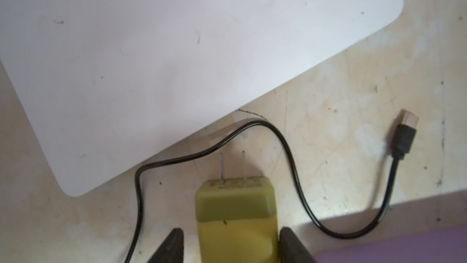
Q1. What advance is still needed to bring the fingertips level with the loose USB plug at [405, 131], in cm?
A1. 3.2

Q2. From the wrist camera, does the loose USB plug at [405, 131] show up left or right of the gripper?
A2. right

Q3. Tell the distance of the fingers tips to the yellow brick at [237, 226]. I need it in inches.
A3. 0.5

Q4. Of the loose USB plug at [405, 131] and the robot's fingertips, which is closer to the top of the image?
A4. the loose USB plug at [405, 131]

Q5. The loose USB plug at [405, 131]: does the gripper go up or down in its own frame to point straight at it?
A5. up

